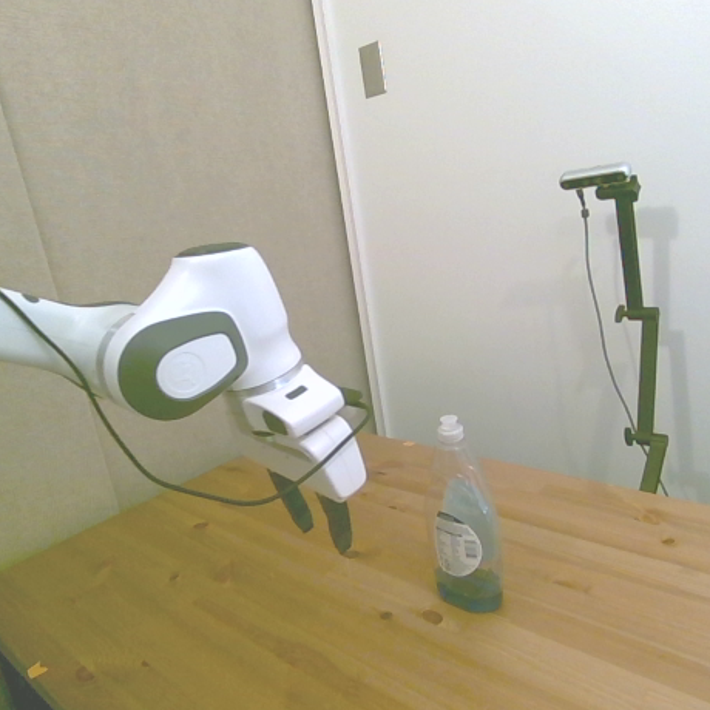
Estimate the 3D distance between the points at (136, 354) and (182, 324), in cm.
4.3
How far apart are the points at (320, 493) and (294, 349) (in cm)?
15.1
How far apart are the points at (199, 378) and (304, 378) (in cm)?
11.3
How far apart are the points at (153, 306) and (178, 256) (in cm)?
5.7
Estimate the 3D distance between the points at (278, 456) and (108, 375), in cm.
19.8
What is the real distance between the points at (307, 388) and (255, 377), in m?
0.050
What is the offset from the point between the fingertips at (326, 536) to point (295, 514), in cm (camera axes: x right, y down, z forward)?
-3.7, -2.2, 1.2
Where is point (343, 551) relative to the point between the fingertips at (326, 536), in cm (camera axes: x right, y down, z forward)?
2.3, 0.5, -3.9
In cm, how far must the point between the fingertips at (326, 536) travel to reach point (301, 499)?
5.2
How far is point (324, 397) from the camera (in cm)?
57.4
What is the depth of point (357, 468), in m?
0.587
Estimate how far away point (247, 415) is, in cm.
58.8
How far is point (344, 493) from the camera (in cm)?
58.1
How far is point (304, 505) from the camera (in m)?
0.719
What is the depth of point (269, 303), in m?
0.567
